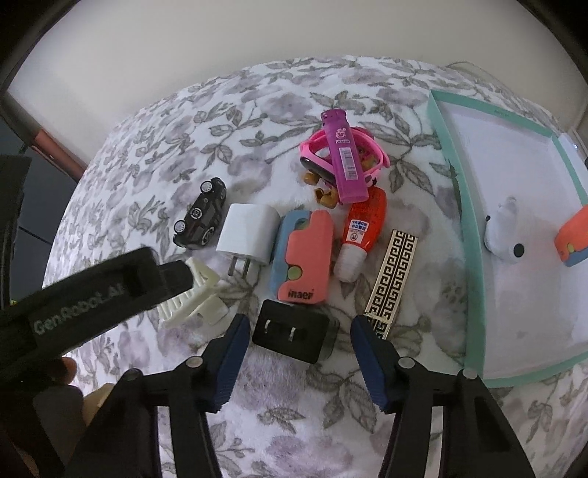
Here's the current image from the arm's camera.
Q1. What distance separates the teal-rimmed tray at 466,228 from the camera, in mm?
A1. 139 millimeters.

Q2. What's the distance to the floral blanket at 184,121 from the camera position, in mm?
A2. 314 millimeters.

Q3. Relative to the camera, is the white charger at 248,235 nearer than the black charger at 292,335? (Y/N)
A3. N.

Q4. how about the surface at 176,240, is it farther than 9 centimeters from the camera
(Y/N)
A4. Y.

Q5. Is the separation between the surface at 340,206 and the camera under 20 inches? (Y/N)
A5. Y.

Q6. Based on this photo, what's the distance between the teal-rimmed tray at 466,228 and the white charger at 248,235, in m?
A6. 0.170 meters.

